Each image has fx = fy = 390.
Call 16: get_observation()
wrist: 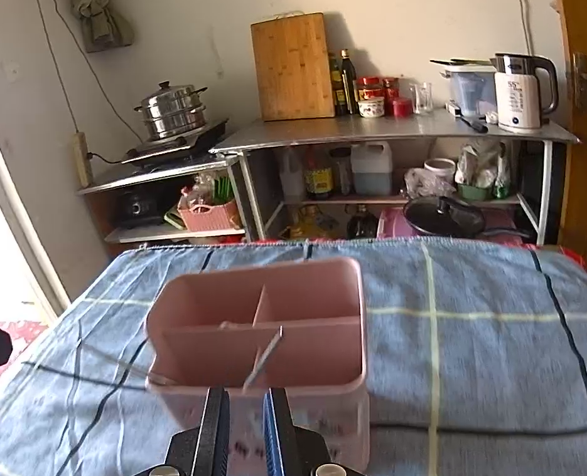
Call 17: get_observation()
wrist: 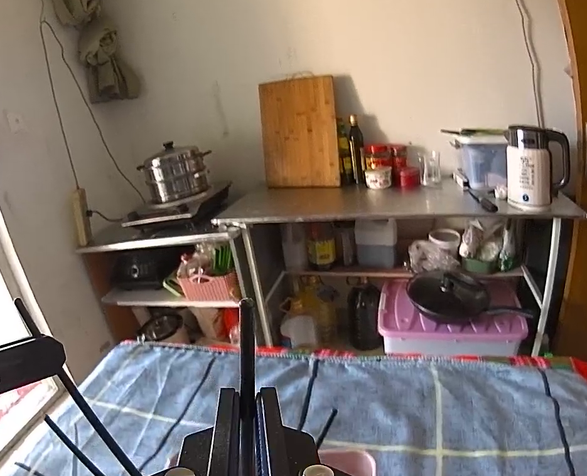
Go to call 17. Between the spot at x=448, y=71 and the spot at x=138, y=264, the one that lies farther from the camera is the spot at x=138, y=264.
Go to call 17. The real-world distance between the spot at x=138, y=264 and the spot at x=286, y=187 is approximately 69.7 centimeters.
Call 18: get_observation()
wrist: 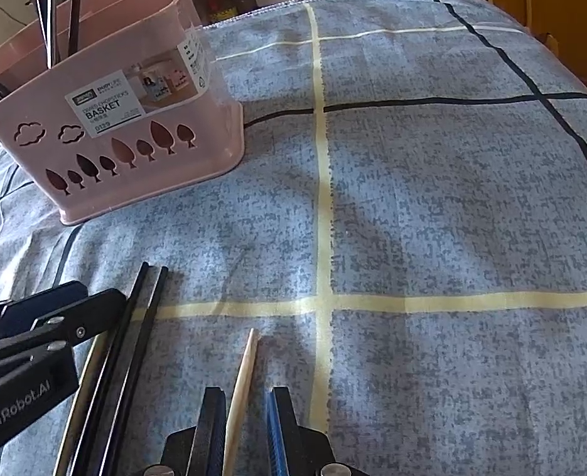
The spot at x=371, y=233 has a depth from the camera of 17.5 centimeters.
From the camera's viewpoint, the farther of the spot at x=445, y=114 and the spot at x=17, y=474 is the spot at x=445, y=114.
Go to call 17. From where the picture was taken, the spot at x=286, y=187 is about 157.7 centimeters away.
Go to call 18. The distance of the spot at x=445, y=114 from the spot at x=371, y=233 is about 11.3 centimeters.
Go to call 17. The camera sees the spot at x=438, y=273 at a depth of 134.5 centimeters.
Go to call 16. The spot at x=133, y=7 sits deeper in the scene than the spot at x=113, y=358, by 107.5 centimeters.
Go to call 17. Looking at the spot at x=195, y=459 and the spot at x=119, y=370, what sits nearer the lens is the spot at x=195, y=459.
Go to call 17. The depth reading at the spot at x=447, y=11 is 123.0 centimeters.
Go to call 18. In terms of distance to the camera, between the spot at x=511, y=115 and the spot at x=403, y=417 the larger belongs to the spot at x=511, y=115.
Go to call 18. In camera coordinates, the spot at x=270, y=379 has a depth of 14.0 centimeters.
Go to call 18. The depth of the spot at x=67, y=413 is 14.8 centimeters.
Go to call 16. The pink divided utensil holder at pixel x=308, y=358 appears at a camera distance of 25.6 centimeters.
